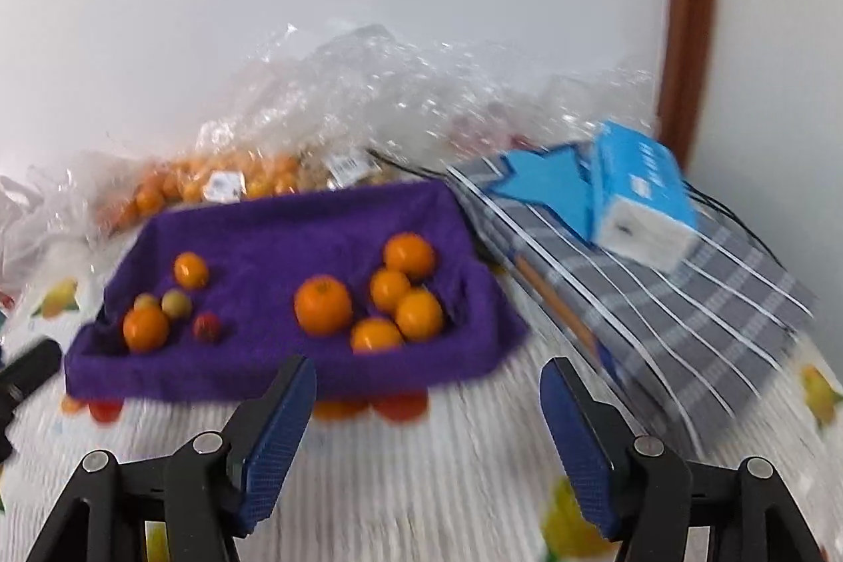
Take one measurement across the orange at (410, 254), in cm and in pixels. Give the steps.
Real span ~ 4.3 cm
Opposite edges: (385, 244), (435, 265)
Apparent span = sqrt((435 - 385)**2 + (265 - 244)**2) = 54 px
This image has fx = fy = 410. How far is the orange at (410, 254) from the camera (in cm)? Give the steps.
Distance from the camera = focal length * real span / apparent span = 410 * 4.3 / 54 = 32.6 cm
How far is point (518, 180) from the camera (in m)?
0.38
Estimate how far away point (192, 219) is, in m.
0.38
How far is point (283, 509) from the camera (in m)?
0.20
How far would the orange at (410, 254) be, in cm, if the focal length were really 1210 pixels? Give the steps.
Distance from the camera = focal length * real span / apparent span = 1210 * 4.3 / 54 = 96.4 cm
